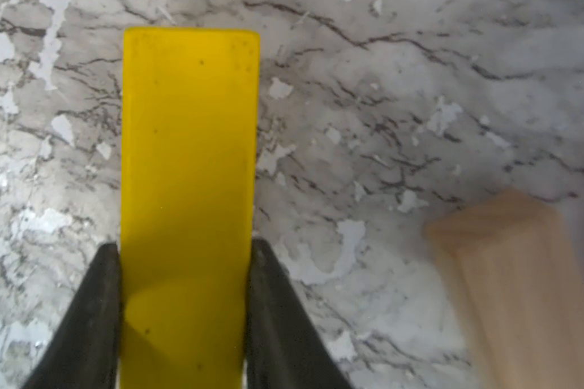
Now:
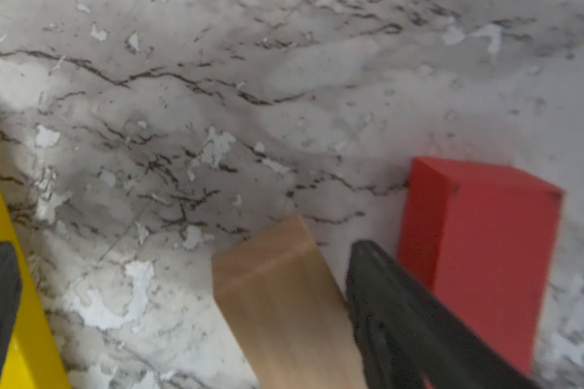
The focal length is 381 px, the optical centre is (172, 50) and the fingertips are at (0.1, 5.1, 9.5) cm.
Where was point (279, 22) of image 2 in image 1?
[520, 1]
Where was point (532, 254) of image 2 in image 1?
out of view
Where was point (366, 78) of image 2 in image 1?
out of view
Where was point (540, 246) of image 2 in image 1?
out of view
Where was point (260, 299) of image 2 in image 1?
[500, 264]
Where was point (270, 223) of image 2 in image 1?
[486, 195]
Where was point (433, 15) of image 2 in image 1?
out of view
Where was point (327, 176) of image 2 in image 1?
[546, 154]
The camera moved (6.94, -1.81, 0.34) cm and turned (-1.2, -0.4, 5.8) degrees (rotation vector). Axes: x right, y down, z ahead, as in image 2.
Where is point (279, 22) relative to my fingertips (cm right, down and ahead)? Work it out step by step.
In image 1: (520, 1)
Lens distortion: small
With the camera's turn undone = (520, 1) rotated by (1.2, 0.4, -5.8) degrees = (519, -43)
Parallax in x = 519 - 279 = 240 px
Pixels from centre = 519 - 172 = 347 px
Depth = (focal length * move right - pixels from centre * move ahead) / parallax = (381 * 6.94 - 347 * 0.34) / 240 = (2644.14 - 117.98) / 240 = 2526.16 / 240 = 10.5 cm
Right of the camera = (x - centre x) * depth / focal length = (279 - 172) * 10.5 / 381 = 2.9 cm
Down from the camera = (y - centre y) * depth / focal length = (22 - 50) * 10.5 / 381 = -0.8 cm
Offset = (right, down, depth) - fingertips = (2.9, -0.8, 10.5) - (0.1, 5.1, 9.5) = (2.8, -5.9, 1.0) cm
Would closing now pinch that exact spot? no
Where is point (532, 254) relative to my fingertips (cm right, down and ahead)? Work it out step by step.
In image 1: out of view, so can't triangulate
Depth ~ 9.4 cm
Right of the camera ~ 9.0 cm
Down from the camera ~ 4.7 cm
Offset = (right, down, depth) - fingertips = (9.0, 4.7, 9.4) - (0.1, 5.1, 9.5) = (8.9, -0.4, -0.1) cm
Would closing now pinch that exact spot? no
